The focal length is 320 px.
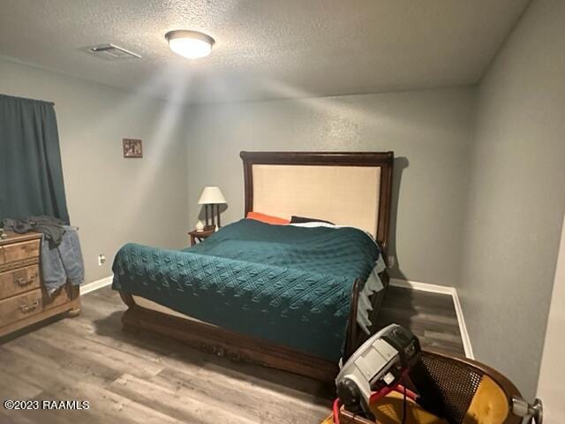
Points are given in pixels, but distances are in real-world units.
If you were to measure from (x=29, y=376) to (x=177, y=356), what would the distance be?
0.94 metres

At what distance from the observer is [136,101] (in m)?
3.95

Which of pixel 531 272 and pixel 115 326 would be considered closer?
pixel 531 272

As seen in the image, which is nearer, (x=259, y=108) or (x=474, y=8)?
(x=474, y=8)

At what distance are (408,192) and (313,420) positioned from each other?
8.67 feet

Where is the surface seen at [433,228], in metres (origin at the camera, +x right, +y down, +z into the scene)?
(1.69, 0.18, 3.62)

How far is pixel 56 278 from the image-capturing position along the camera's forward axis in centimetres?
275

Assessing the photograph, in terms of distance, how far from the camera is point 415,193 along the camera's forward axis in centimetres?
365

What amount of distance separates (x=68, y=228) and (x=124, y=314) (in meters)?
0.93

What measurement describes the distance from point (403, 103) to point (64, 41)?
3157 millimetres

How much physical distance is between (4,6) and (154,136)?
8.34ft

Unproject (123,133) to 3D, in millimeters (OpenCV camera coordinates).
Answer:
(-1887, -925, 3807)

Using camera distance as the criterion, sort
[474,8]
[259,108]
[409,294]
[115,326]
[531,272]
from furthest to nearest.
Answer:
[259,108], [409,294], [115,326], [474,8], [531,272]

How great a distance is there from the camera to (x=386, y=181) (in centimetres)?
363

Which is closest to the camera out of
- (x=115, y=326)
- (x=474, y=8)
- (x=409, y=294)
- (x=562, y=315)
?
(x=562, y=315)

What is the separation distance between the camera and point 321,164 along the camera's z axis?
12.9ft

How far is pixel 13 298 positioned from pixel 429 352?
301 centimetres

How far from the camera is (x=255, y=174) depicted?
170 inches

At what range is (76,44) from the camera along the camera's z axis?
7.52 feet

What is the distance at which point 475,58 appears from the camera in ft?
8.05

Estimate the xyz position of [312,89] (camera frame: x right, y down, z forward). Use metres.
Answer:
(0.34, -1.35, 3.54)

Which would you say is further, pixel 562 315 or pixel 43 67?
pixel 43 67

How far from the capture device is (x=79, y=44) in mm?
2289
